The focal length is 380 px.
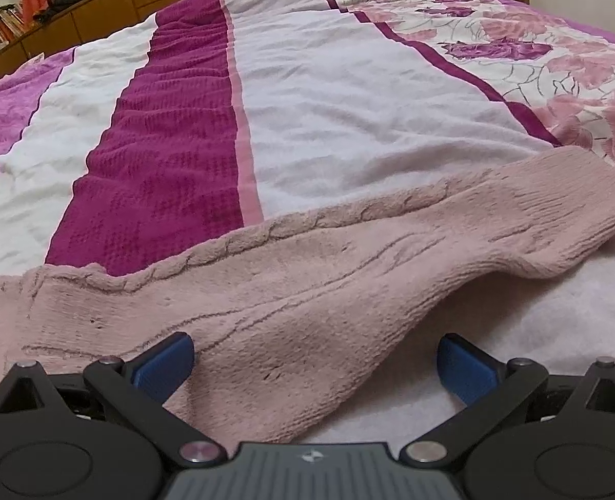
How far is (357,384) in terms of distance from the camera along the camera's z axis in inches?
5.12

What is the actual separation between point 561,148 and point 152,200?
292 mm

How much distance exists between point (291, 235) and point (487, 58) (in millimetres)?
286

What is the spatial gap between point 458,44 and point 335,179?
0.881 ft

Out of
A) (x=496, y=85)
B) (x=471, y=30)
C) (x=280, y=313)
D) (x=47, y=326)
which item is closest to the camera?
(x=280, y=313)

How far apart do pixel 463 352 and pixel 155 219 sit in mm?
218

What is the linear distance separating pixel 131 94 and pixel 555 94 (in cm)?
55.6

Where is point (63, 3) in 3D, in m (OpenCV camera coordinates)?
(-1.480, -1.476, 1.590)

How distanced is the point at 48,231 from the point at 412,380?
0.327 meters

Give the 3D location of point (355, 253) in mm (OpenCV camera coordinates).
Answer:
(22, 2, 180)

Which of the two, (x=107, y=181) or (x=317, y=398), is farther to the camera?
(x=107, y=181)

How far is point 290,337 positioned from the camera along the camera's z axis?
14.6cm

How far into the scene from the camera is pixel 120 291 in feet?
0.661

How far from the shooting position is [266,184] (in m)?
0.245

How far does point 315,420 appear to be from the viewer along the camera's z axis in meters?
0.131

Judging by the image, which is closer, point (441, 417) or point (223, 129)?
point (441, 417)

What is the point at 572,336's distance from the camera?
0.125m

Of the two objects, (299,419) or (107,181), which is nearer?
(299,419)

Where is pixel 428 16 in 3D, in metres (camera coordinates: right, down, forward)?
(0.176, -0.342, 0.466)

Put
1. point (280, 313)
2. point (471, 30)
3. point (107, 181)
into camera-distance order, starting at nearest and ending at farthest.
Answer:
point (280, 313) → point (107, 181) → point (471, 30)

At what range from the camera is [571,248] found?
0.493 ft

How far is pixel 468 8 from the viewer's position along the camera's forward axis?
19.48 inches

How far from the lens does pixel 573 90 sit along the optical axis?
23.2 cm
